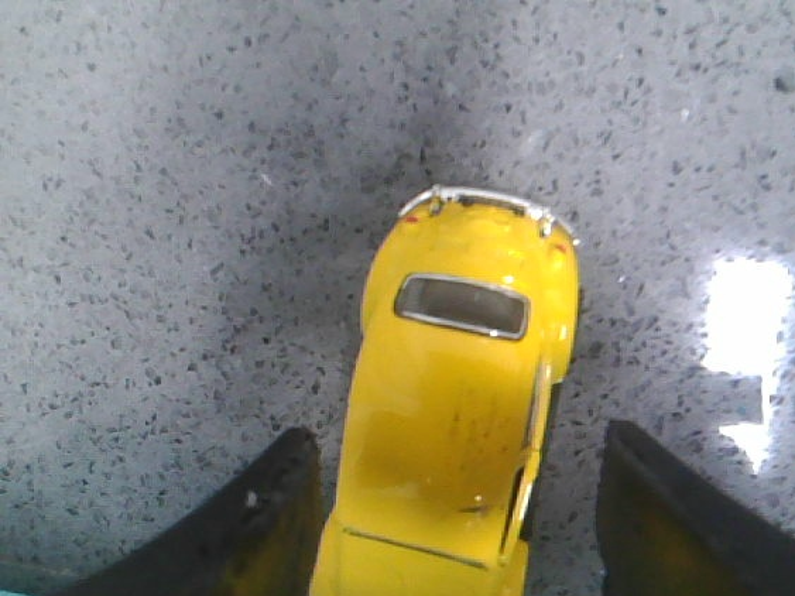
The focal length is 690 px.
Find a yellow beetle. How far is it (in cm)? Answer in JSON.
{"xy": [469, 310], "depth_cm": 13.3}
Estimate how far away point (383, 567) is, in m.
0.14
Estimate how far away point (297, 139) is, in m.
0.16
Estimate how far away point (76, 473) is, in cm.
18.2
